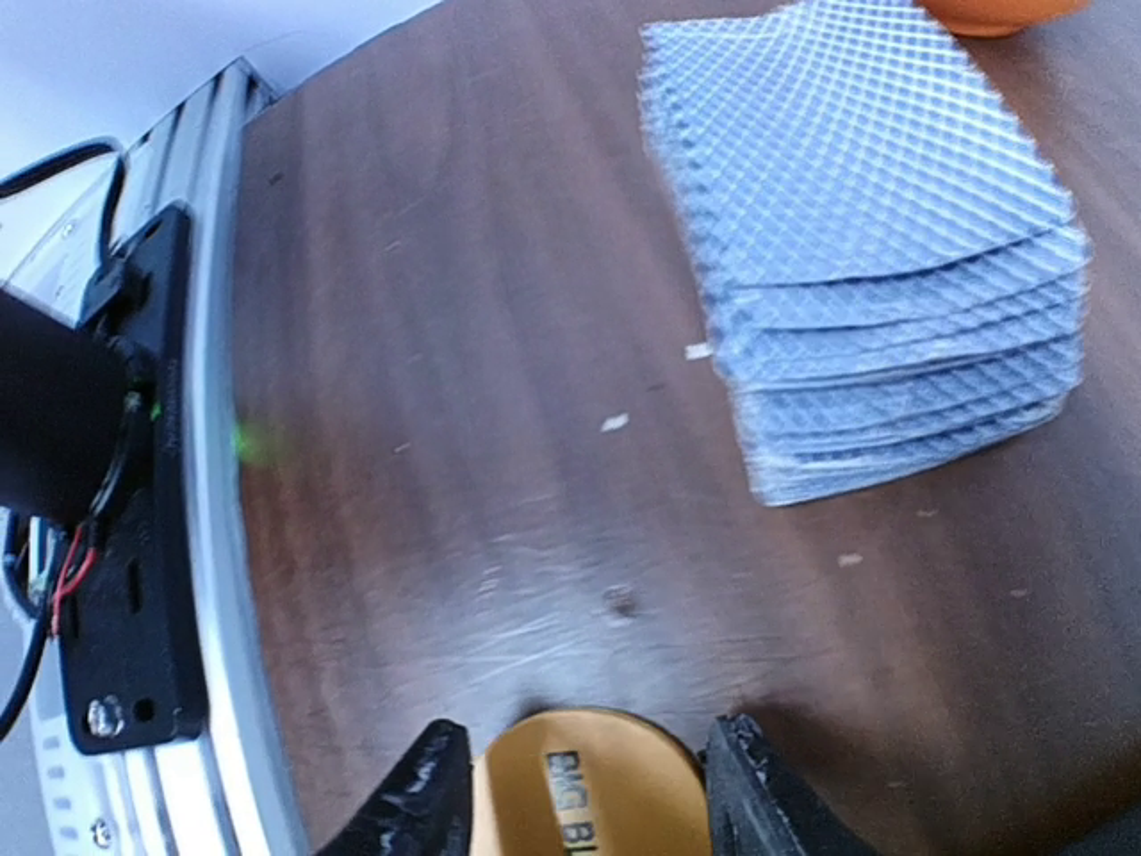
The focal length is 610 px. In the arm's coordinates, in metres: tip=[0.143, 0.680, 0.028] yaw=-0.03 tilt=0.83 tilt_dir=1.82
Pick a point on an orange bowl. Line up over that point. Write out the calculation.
Orange bowl: at (985, 25)
Where the gripper would land: (600, 743)
Error right in the image ≈ 0.121 m
Error up in the image ≈ 0.164 m
Image right, in the arm's axes = (cos(yaw), sin(yaw)) = (cos(-0.03), sin(-0.03)) = (1.000, -0.030)
Image up, in the arm's axes = (-sin(yaw), cos(yaw)) = (0.030, 1.000)
Move = error right · image right + error up · image up = 0.121 · (1.000, -0.030) + 0.164 · (0.030, 1.000) = (0.126, 0.160) m
Target = tip + move = (0.143, 0.680) + (0.126, 0.160) = (0.269, 0.840) m
Length of the move = √(0.126² + 0.160²) = 0.204 m
Lined up before the move (within 0.02 m)? 0.204 ≥ 0.02, so no
